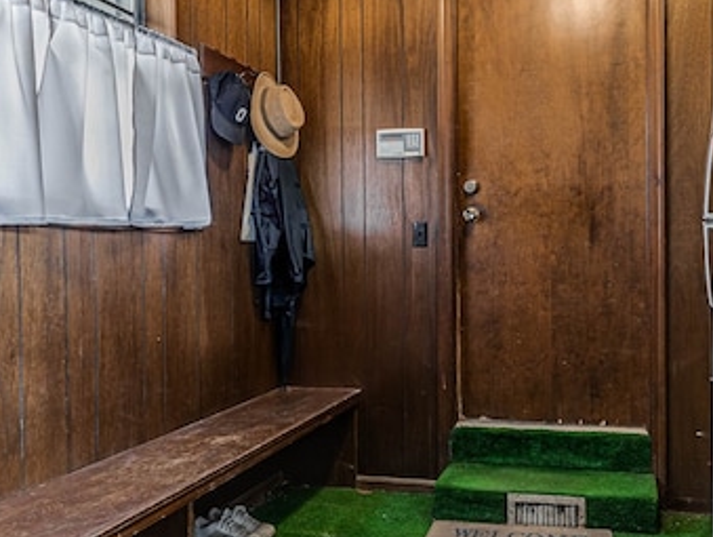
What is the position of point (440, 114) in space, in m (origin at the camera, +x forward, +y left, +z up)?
(3.17, -0.37, 0.66)

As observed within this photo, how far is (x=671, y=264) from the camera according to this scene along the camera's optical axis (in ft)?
9.42

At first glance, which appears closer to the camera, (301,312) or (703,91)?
(703,91)

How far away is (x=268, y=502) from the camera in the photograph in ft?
10.5

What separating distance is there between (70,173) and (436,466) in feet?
6.36

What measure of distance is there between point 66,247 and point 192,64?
86 cm

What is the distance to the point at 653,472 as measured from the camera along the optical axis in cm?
287

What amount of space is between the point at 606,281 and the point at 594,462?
29.9 inches

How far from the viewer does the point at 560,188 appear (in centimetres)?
310

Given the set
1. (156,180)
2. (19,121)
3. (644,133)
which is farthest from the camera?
(644,133)

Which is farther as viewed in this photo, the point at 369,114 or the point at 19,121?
the point at 369,114

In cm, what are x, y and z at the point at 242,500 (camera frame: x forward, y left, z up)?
(303, 45, -94)

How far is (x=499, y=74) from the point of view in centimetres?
318

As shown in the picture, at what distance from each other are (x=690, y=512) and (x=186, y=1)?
9.07 ft

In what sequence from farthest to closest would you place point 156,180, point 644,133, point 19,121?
point 644,133
point 156,180
point 19,121

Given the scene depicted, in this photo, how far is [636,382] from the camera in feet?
9.92

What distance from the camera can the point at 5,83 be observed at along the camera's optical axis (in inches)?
74.9

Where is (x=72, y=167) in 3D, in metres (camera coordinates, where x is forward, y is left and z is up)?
(2.11, 0.77, 0.27)

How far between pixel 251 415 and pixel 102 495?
92 cm

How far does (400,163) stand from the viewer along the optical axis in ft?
10.6

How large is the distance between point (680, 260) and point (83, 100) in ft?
7.32

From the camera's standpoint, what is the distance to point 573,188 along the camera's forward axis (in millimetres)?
3082

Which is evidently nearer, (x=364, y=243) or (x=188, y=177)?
(x=188, y=177)
